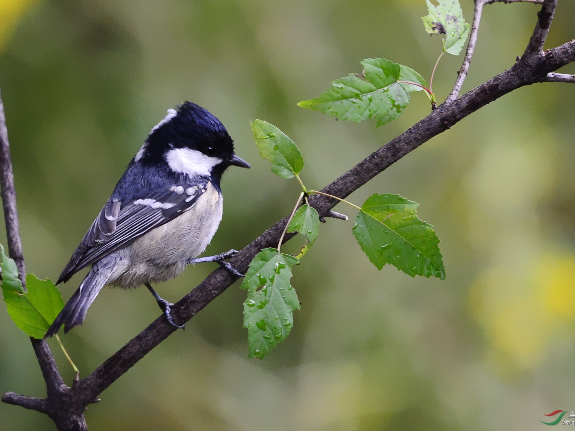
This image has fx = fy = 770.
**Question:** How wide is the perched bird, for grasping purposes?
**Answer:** 5.6 cm

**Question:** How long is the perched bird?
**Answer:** 10.0 cm

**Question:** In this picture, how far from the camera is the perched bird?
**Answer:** 28.0 cm

